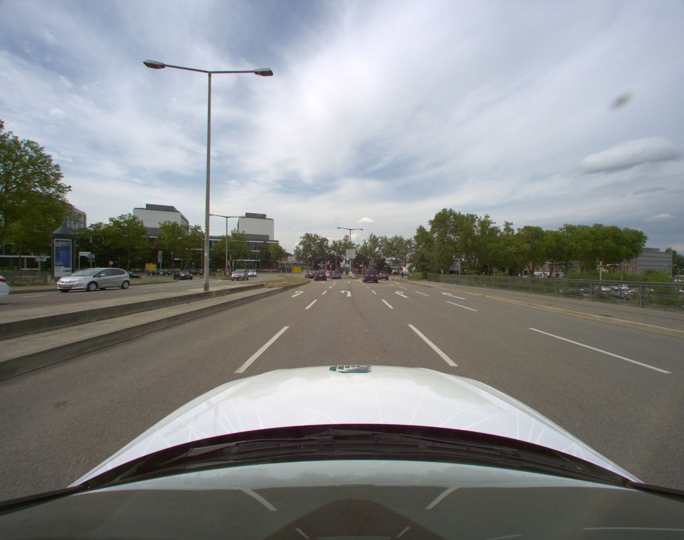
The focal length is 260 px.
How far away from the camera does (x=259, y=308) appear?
9934 mm

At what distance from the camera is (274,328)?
6506mm

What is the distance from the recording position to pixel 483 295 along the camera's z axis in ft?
51.2

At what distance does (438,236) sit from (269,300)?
7099 centimetres

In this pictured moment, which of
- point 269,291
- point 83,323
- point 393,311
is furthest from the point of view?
point 269,291

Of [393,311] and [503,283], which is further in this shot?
[503,283]

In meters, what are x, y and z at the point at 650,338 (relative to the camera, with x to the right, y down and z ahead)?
(7.10, 1.63, 5.98)

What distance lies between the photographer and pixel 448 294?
17119mm

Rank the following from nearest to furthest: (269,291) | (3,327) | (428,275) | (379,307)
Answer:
(3,327) < (379,307) < (269,291) < (428,275)

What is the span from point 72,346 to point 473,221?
292 ft

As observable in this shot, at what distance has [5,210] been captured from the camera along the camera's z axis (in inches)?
1400

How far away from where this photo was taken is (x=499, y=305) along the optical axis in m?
11.4

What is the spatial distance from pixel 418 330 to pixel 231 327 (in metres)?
4.81

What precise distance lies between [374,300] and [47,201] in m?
58.8

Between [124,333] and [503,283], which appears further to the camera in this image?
[503,283]

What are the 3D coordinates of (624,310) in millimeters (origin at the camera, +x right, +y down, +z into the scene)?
(10102, 1499, 9310)

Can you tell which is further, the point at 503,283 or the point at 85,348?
the point at 503,283

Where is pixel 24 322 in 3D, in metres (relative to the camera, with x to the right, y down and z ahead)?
(-6.22, 1.03, 4.95)

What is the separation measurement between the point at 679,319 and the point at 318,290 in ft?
53.8

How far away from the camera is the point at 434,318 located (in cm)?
784

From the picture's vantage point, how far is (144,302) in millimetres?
7833

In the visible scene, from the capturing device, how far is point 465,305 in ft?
36.7

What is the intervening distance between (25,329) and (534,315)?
43.9 feet
